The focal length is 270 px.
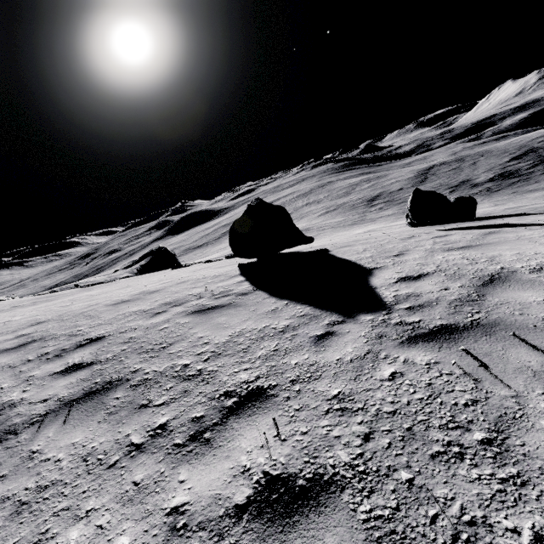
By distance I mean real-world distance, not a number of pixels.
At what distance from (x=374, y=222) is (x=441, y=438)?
88.5ft

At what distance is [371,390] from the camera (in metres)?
2.52

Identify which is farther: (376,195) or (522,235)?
(376,195)

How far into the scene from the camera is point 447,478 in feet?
5.59

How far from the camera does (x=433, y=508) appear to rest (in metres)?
1.58

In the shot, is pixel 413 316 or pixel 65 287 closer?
pixel 413 316

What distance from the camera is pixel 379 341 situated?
3242 mm

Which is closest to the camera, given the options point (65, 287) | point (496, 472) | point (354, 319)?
point (496, 472)

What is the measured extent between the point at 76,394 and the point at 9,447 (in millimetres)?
776

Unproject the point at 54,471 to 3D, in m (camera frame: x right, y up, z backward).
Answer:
(-1.96, -1.80, -2.45)

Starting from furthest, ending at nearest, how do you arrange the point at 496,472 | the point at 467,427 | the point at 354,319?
1. the point at 354,319
2. the point at 467,427
3. the point at 496,472

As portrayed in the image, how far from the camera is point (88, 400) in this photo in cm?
340

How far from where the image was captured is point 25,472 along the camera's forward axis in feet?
8.25

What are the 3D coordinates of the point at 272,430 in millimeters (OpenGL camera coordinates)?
(4, -1366, -2344)

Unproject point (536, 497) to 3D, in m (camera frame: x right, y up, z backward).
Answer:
(1.48, -1.26, -1.52)

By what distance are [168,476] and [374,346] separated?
237 cm

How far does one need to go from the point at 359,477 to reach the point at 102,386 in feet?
11.2

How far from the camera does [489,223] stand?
1037cm

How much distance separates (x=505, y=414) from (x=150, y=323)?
5558 mm

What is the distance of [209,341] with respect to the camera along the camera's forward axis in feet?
14.0

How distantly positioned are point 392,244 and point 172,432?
7.66m

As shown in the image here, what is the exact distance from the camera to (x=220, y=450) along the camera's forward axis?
227 cm
